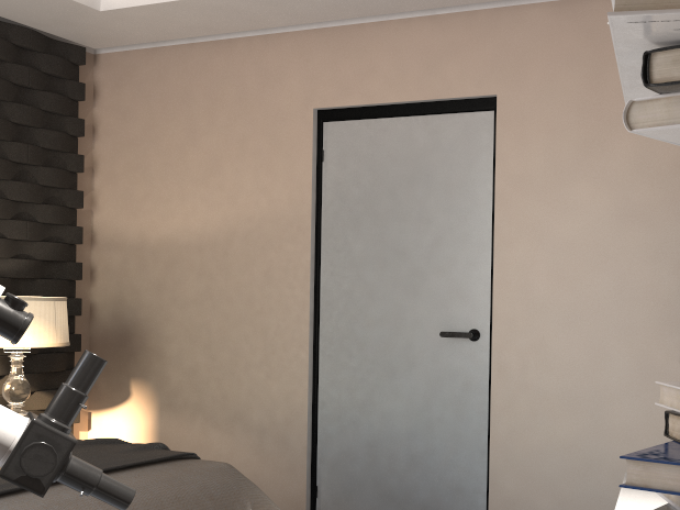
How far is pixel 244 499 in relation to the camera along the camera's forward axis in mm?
3121

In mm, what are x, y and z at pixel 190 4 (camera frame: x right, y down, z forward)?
(-698, -1178, 4719)

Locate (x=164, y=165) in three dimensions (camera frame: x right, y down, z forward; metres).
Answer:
(-0.96, -0.49, 5.48)

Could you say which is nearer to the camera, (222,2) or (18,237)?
(222,2)

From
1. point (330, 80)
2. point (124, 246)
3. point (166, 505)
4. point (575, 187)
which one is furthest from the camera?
point (124, 246)

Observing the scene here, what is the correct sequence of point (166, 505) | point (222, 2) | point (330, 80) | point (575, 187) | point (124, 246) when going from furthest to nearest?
point (124, 246), point (330, 80), point (222, 2), point (575, 187), point (166, 505)

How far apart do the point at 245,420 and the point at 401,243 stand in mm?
1281

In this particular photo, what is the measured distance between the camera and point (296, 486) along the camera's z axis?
16.3 feet

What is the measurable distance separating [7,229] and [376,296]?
6.30ft

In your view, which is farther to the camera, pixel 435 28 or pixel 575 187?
pixel 435 28

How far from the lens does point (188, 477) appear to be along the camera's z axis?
304 centimetres

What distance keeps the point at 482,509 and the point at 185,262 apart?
211cm

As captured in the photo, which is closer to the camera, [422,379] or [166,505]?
[166,505]

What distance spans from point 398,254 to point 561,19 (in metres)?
1.35

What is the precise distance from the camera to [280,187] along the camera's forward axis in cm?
509

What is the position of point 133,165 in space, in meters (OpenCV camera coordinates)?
(-1.15, -0.50, 5.59)

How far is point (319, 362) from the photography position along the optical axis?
499 cm

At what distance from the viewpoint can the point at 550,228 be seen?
4.35m

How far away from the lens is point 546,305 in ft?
14.3

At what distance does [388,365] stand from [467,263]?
25.9 inches

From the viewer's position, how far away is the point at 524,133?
4.44m

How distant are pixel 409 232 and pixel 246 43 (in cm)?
138

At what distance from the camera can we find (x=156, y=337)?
17.9 ft
